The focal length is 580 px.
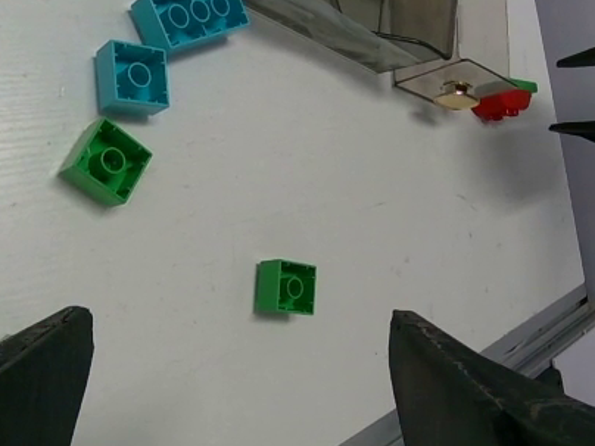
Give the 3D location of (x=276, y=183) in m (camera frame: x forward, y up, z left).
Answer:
(0.386, 0.026, 0.015)

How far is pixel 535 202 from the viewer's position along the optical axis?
2.095 feet

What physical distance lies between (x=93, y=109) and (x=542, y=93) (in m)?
0.544

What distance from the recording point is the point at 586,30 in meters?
0.706

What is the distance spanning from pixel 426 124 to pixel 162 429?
33.9 centimetres

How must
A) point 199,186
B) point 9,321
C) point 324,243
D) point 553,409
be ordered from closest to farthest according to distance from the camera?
point 553,409 → point 9,321 → point 199,186 → point 324,243

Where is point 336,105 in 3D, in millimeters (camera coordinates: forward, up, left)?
(435, 86, -28)

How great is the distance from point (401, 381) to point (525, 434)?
0.063m

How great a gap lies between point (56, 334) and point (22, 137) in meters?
0.188

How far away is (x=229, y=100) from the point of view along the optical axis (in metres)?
0.367

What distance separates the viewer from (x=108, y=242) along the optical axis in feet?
0.983

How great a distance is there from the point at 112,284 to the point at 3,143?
8.8 cm

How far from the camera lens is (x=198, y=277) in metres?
0.336

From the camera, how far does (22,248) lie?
269 millimetres

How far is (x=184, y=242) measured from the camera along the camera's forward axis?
0.332 metres

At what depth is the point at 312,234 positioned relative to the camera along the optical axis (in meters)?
0.404

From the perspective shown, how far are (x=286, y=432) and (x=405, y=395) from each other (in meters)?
0.258

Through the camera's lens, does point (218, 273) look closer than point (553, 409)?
No

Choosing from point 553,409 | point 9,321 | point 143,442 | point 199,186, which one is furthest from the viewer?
point 199,186

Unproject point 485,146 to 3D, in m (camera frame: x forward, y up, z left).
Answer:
(0.577, 0.073, -0.181)

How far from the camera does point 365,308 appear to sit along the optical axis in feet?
1.422

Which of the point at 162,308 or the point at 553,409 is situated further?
the point at 162,308

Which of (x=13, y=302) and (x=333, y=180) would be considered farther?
(x=333, y=180)
